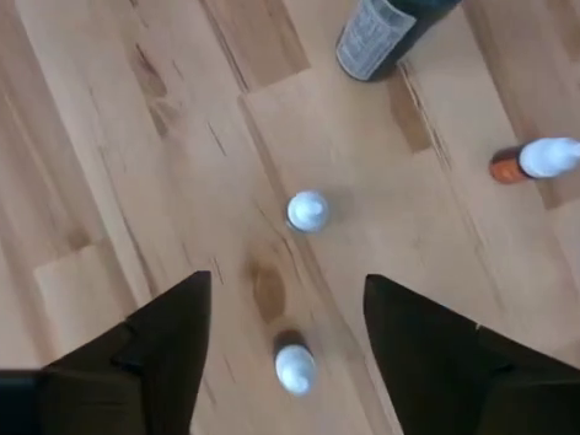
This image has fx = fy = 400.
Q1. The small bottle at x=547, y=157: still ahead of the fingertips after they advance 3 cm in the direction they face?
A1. yep

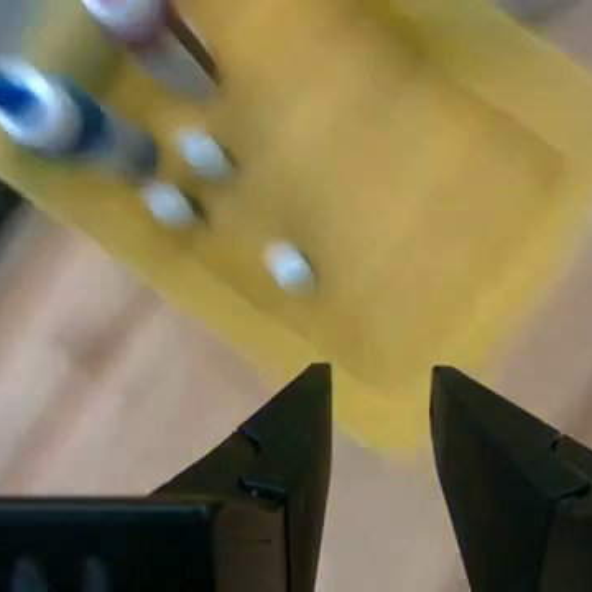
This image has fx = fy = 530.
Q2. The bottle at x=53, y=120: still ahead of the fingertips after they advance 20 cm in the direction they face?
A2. nope

